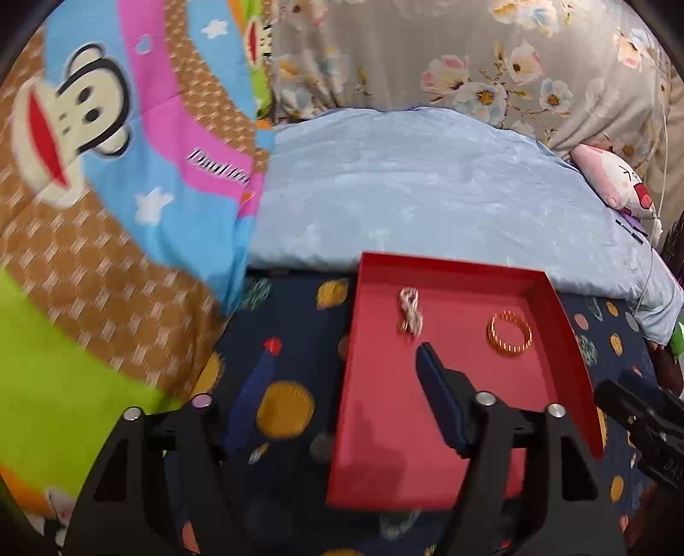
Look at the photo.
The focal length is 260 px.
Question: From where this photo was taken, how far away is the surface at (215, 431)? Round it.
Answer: About 6 centimetres.

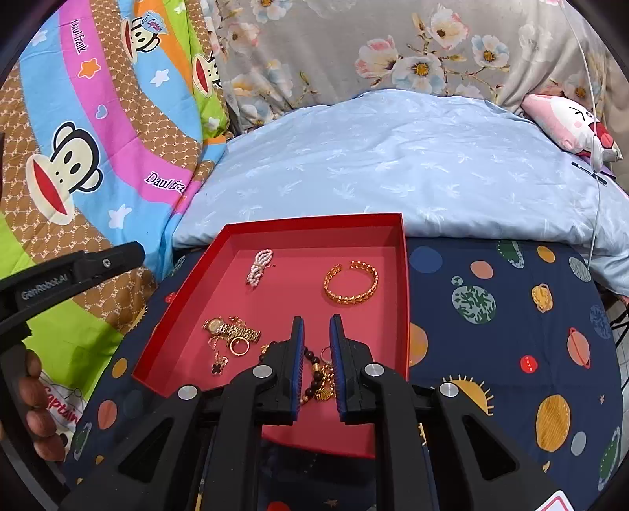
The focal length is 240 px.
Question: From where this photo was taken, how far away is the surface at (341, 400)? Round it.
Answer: About 7 centimetres.

